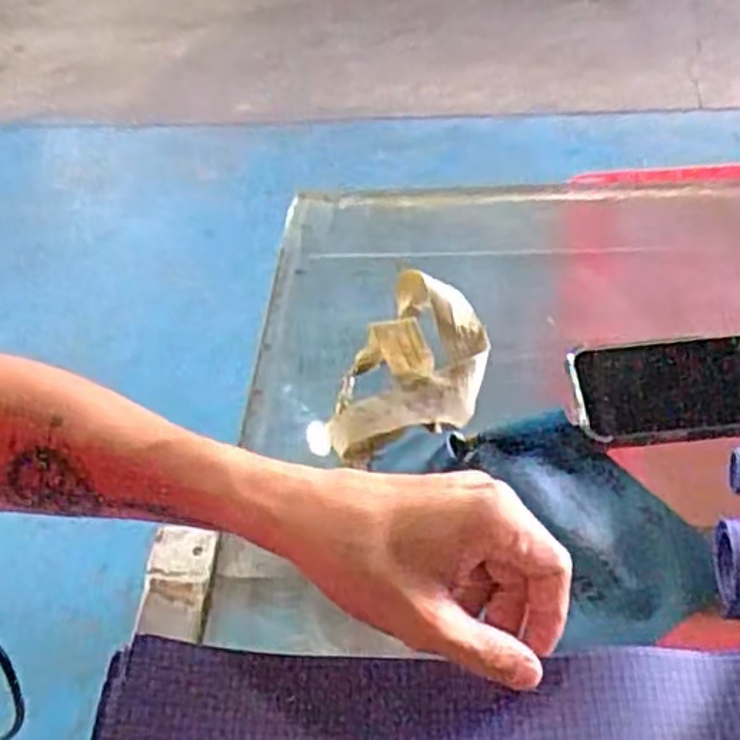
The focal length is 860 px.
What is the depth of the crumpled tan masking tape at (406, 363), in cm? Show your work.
Endpoints: (446, 282), (356, 468)
Actual span: about 13.9 cm
Span in the image = sqrt((446 - 356)^2 + (468 - 282)^2) = 207 px
Depth = focal length * actual span / span in the image = 860 * 13.9 / 207 = 57.7 cm
